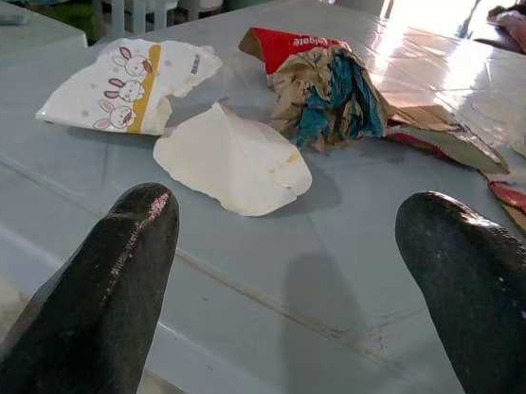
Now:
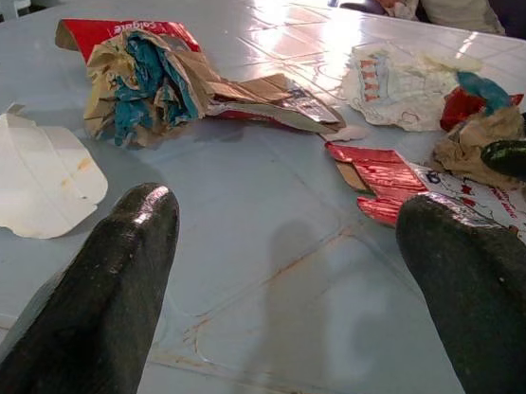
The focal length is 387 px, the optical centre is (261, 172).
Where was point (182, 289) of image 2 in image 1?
[365, 289]
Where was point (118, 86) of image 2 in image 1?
[310, 94]
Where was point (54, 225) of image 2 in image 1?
[257, 206]
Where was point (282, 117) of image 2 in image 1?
[450, 149]
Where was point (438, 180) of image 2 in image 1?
out of view
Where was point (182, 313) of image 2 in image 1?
[367, 311]
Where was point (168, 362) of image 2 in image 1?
[360, 351]
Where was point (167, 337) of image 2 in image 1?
[356, 328]
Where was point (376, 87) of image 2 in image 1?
out of view
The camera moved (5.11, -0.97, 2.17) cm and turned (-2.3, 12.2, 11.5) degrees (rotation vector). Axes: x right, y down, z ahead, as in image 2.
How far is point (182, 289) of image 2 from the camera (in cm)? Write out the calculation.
Same point in image 1: (365, 289)
Lens distortion: small
Without the rotation = (365, 289) rotated by (2.3, -12.2, -11.5) degrees = (299, 254)
Shift in x = 299 − 182 = 117 px
Pixels from centre = 299 − 261 = 38 px
Depth = (focal length × move right − pixels from centre × move ahead) ÷ shift = (387 × 5.11 − 38 × 2.17) ÷ 117 = (1977.57 − 82.46) ÷ 117 = 1895.11 ÷ 117 = 16.2 cm
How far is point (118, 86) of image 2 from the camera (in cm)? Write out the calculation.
Same point in image 1: (310, 94)
Lens distortion: small
Without the rotation = (310, 94) rotated by (2.3, -12.2, -11.5) degrees = (210, 78)
Shift in x = 210 − 118 = 92 px
Pixels from centre = 210 − 261 = -51 px
Depth = (focal length × move right − pixels from centre × move ahead) ÷ shift = (387 × 5.11 − (-51) × 2.17) ÷ 92 = (1977.57 − (-110.67)) ÷ 92 = 2088.24 ÷ 92 = 22.7 cm
